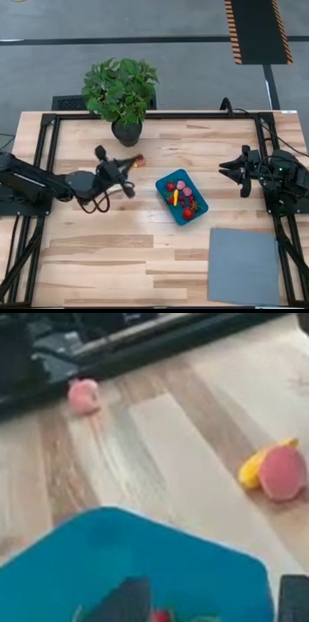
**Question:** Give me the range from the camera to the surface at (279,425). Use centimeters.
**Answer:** 52.0cm or so.

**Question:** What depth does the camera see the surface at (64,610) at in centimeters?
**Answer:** I'd say 33.5cm.

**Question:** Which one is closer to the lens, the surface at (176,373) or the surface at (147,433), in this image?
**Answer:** The surface at (147,433), I think.

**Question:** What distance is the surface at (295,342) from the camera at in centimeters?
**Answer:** It's 67.1cm away.

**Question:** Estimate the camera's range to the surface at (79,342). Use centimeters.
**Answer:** Around 85.0cm.

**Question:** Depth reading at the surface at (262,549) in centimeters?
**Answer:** The surface at (262,549) sits about 38.8cm away.

